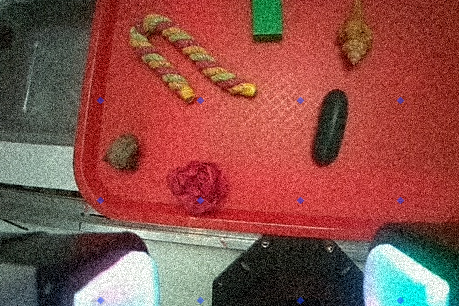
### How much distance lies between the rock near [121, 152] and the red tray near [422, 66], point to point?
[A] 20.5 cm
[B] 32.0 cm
B

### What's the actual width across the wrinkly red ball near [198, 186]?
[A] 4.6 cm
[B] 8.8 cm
A

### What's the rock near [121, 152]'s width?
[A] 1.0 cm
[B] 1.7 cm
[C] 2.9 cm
C

